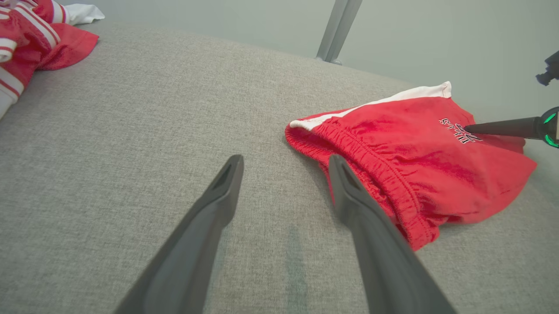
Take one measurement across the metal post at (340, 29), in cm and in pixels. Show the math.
True size ≈ 6.8 cm
Edge pixels: (326, 25), (348, 32)
Apparent size = √((348 - 326)² + (32 - 25)²) = 23 px
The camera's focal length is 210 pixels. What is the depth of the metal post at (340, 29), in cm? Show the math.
Depth = focal length × true size / apparent size = 210 × 6.8 / 23 = 62.1 cm
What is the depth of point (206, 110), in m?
0.205
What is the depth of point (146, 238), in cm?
12.9
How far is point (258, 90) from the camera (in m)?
0.243
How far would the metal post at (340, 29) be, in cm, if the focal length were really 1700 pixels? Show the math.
Depth = focal length × true size / apparent size = 1700 × 6.8 / 23 = 502.6 cm
